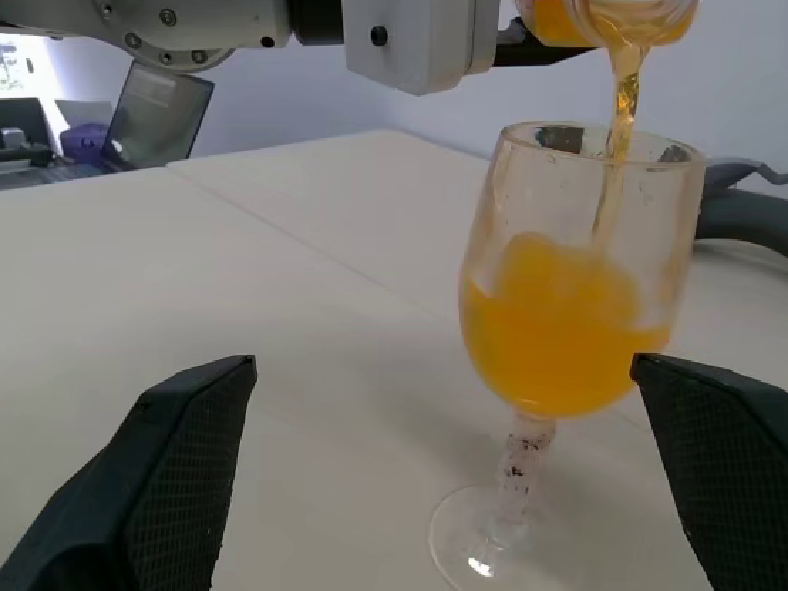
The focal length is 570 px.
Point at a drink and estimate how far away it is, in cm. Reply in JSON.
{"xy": [555, 335], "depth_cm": 16.1}
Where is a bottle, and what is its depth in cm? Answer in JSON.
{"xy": [571, 13], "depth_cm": 15.4}
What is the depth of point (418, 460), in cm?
29.1
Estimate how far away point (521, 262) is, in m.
0.160
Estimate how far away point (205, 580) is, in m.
0.076
